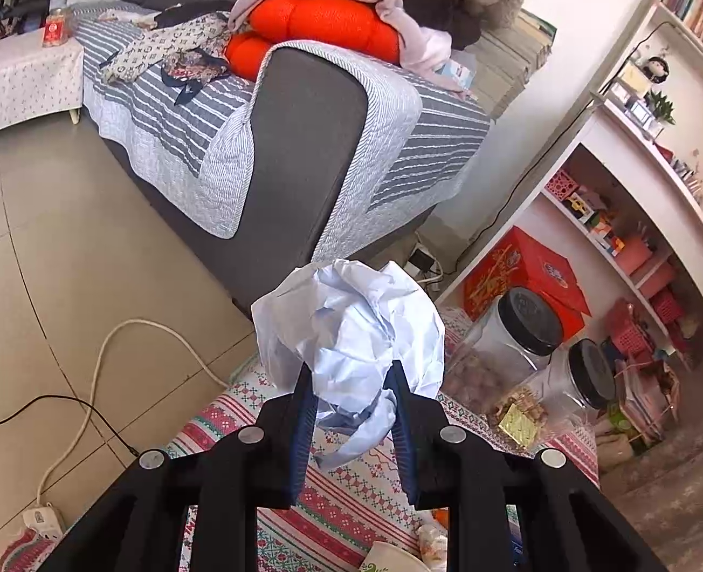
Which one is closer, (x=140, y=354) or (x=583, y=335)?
(x=140, y=354)

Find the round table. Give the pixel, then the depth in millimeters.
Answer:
(336, 505), 262 millimeters

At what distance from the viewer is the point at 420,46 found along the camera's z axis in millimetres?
460

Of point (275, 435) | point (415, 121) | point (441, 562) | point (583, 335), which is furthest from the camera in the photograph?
point (583, 335)

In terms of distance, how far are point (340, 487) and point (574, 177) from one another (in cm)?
103.5

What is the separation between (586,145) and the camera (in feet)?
1.800

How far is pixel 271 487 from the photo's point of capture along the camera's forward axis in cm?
6.5

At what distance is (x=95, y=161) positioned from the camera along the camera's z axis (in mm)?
749

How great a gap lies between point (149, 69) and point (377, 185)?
54.9 centimetres

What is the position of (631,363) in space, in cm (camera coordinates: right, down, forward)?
(92.5, 25.4, 78.5)

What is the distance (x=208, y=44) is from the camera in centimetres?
52.4

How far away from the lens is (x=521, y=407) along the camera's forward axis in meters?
0.388

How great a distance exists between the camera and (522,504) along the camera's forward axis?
6.1 centimetres

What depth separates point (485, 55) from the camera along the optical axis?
26.16 inches

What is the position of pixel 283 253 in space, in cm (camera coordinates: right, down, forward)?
(-10.3, -4.9, 49.8)

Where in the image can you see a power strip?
(43, 518)

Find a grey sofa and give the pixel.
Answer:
(294,149)

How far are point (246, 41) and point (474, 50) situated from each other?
0.576m

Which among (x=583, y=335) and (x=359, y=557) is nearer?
(x=359, y=557)

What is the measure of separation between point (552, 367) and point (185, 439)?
1.338ft

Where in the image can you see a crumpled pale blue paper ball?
(352, 333)
